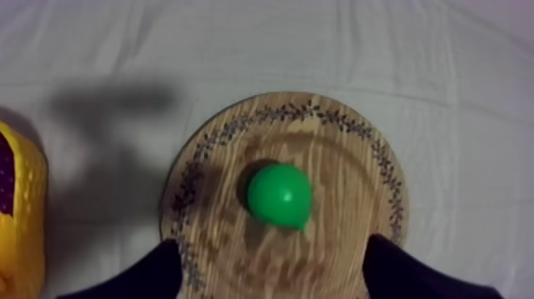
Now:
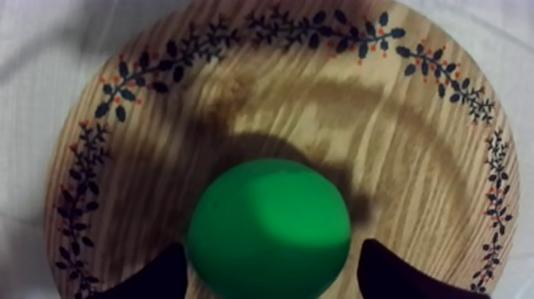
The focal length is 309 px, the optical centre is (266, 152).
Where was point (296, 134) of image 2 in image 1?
[280, 157]
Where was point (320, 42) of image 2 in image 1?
[285, 117]
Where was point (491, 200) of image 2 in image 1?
[384, 175]
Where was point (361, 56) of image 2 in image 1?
[302, 120]
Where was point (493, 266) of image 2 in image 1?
[401, 212]
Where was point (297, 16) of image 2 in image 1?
[274, 108]
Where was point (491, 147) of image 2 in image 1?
[375, 149]
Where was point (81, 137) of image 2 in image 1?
[186, 168]
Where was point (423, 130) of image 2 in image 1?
[336, 147]
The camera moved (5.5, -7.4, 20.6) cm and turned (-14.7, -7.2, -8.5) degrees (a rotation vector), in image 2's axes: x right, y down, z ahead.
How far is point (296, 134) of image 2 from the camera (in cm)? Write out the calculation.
Same point in image 1: (280, 157)
Lens distortion: small
Without the rotation = (280, 157) rotated by (14.7, 7.2, 8.5) degrees = (326, 81)
Parallax in y = 81 - 134 = -53 px
Pixels from centre = 81 - 152 = -71 px
Depth = (focal length × move down - pixels from centre × move ahead) / parallax = (309 × (-7.4) - (-71) × 20.6) / (-53) = (-2286.6 - (-1462.6)) / (-53) = -824 / (-53) = 15.5 cm
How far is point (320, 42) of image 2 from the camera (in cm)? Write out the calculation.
Same point in image 1: (285, 117)
Lens distortion: too large to triangulate
Estimated depth ≈ 14.6 cm
